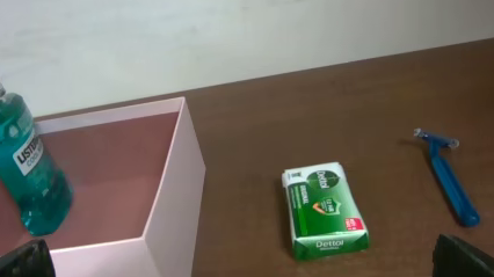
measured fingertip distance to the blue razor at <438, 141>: 34.8 centimetres
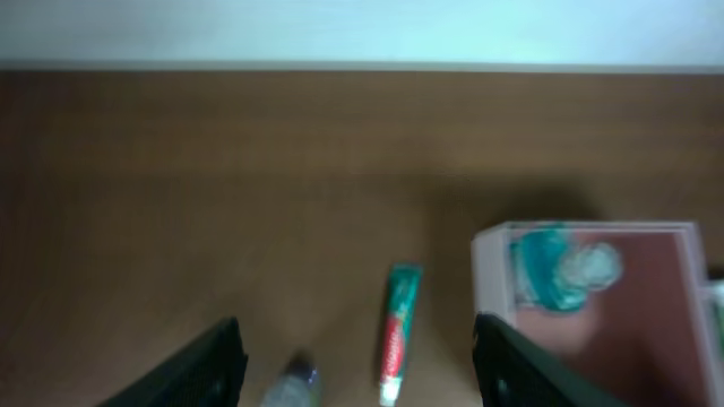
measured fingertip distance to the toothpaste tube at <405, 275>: 34.1 centimetres
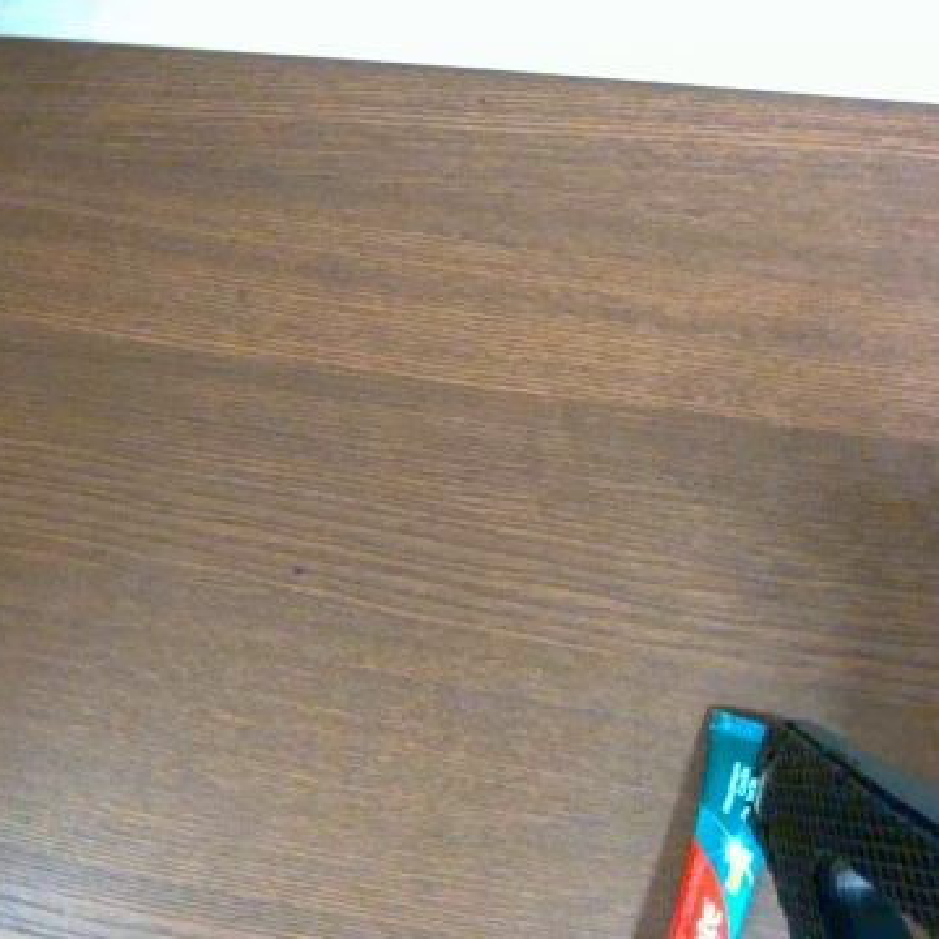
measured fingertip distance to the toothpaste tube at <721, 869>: 29.3 centimetres
